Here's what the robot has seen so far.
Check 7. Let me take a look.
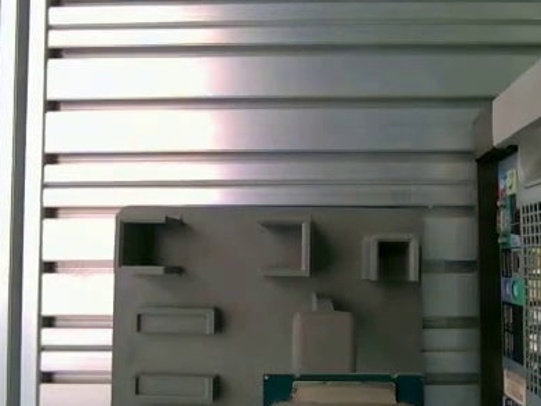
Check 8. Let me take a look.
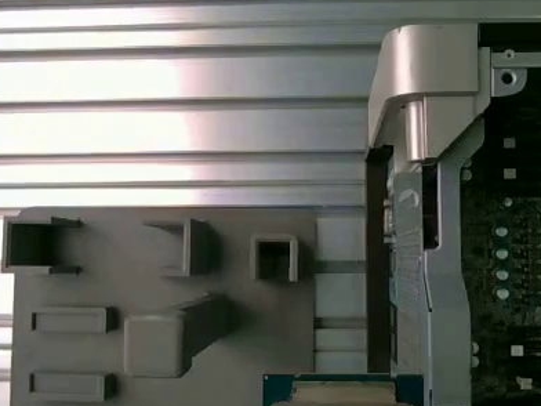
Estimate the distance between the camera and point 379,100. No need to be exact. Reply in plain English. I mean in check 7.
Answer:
399 millimetres or so.
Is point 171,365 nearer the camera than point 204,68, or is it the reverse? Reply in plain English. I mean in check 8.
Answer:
The closer one is point 171,365.
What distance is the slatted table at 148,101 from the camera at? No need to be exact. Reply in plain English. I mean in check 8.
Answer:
418 millimetres, roughly.
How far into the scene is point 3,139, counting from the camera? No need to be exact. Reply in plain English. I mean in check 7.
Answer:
Its depth is about 422 millimetres.
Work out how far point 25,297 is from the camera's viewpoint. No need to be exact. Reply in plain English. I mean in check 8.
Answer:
406 millimetres, roughly.
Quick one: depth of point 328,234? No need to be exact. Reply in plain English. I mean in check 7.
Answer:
That's 387 millimetres.
